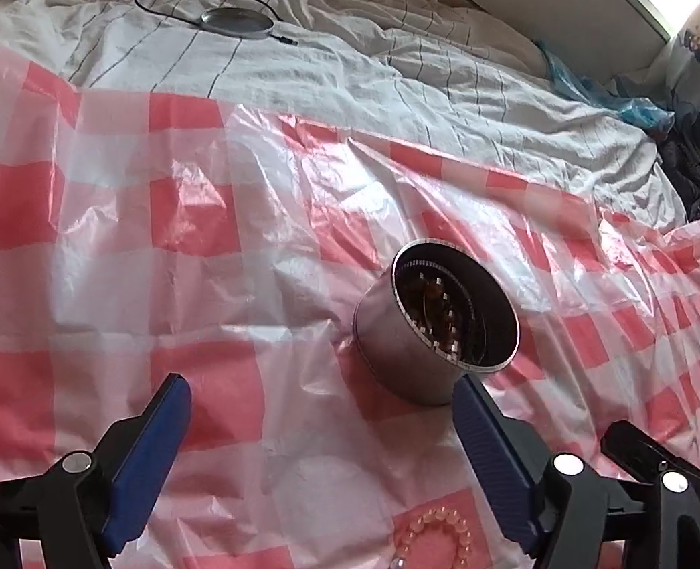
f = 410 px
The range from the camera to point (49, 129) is 8 inches.
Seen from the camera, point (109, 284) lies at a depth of 7 inches.
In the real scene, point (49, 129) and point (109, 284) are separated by 5 inches, point to point.
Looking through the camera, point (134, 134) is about 10 inches away.
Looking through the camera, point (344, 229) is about 12 inches away.
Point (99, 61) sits 12 inches from the camera.
